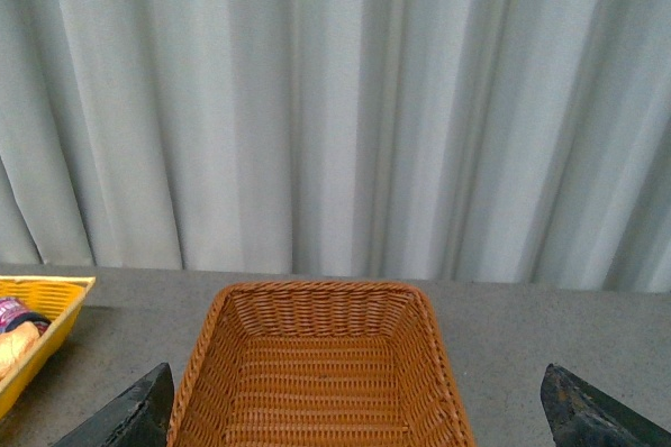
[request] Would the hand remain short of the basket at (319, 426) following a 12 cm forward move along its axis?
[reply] Yes
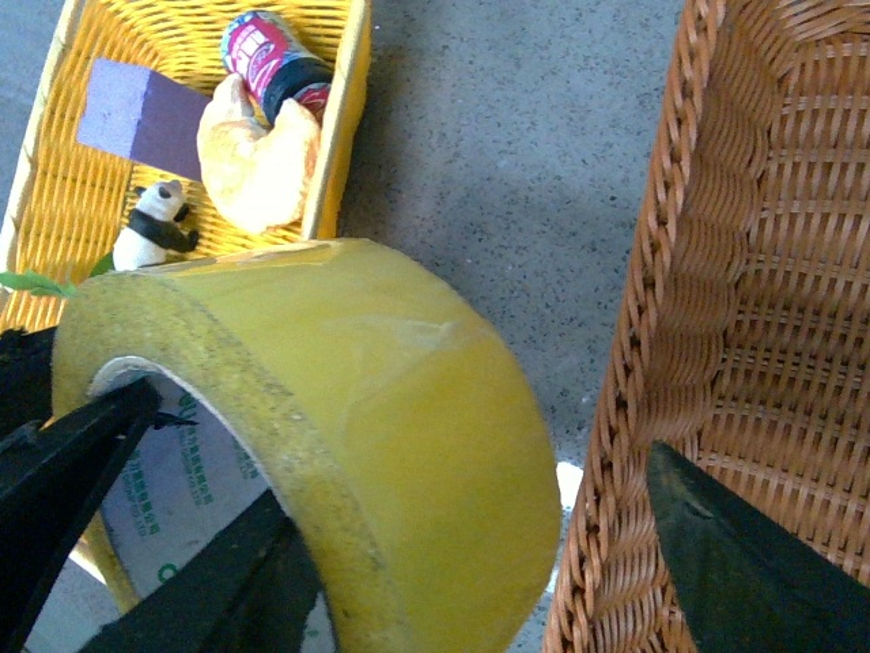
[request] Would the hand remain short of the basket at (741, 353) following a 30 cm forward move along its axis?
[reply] No
